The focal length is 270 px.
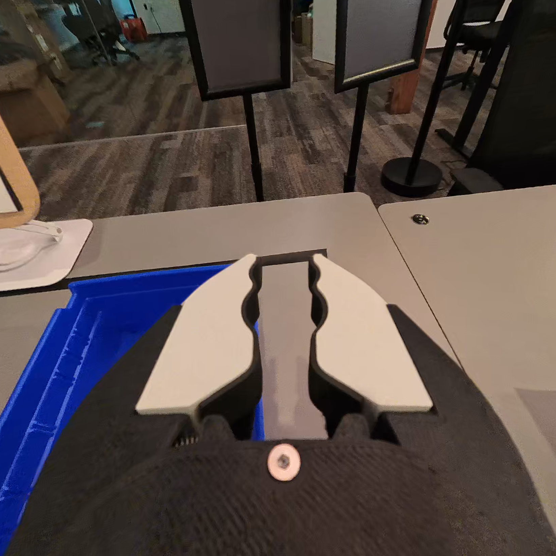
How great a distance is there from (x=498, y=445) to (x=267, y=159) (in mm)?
2285

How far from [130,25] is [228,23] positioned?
6.47 meters

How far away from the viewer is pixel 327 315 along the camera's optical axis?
91mm

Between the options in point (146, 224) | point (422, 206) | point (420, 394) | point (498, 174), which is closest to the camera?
point (420, 394)

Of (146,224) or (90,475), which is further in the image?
(146,224)

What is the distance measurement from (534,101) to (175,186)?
6.262 ft

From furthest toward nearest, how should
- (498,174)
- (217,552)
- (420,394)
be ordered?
(498,174) > (420,394) > (217,552)

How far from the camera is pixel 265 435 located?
30.2cm

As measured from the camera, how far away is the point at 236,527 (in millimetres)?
44

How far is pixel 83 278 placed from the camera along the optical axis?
1.522ft

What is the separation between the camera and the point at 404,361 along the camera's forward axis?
74 millimetres

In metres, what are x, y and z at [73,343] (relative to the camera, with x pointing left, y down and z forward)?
(0.222, 0.070, 0.308)

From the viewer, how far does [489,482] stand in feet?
0.17

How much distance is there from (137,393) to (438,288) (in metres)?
0.48

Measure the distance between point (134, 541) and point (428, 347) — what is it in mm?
77

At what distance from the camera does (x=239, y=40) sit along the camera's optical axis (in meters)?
0.64

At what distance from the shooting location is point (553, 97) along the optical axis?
713 mm

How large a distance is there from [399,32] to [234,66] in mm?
383

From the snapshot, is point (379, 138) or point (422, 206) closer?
point (422, 206)

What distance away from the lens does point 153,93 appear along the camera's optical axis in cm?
335.9

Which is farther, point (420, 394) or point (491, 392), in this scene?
point (491, 392)

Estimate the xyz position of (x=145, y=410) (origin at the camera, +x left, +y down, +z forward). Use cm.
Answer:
(3.0, 3.0, 6.5)

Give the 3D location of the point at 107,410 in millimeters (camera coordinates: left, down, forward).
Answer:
(39, 30, 65)
